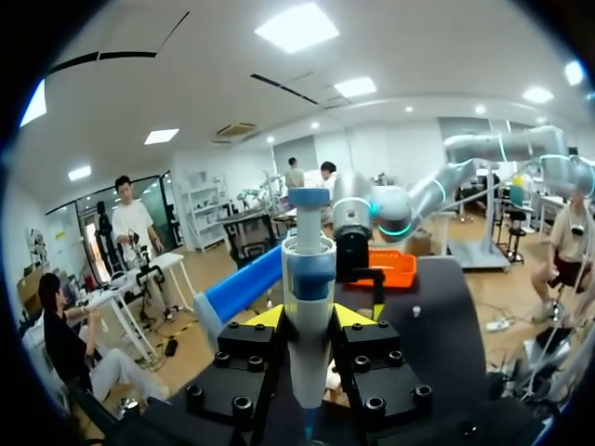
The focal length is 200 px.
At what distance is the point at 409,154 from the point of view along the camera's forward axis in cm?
445.5

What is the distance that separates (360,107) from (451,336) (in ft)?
13.754

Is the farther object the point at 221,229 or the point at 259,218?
the point at 221,229

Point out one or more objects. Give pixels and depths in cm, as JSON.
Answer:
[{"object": "pipette", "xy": [309, 298], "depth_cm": 8.9}]

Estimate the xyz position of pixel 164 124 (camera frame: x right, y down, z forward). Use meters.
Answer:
(-2.398, -1.805, 2.301)

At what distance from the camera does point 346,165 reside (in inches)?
214.32

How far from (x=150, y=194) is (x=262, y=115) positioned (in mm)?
3994

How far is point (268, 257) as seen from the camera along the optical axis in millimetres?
451

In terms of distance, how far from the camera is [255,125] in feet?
12.992

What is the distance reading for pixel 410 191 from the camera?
21.61 inches

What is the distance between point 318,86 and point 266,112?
1.251 m

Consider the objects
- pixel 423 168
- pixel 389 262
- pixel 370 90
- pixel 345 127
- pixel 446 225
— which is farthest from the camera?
pixel 345 127

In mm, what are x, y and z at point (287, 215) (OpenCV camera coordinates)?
(-238, -213, 2458)

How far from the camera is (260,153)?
20.175 ft

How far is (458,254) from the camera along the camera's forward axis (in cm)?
194.6

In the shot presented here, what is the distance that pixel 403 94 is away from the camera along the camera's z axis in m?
2.748

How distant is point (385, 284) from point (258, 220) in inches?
50.37

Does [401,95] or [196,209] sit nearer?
[401,95]
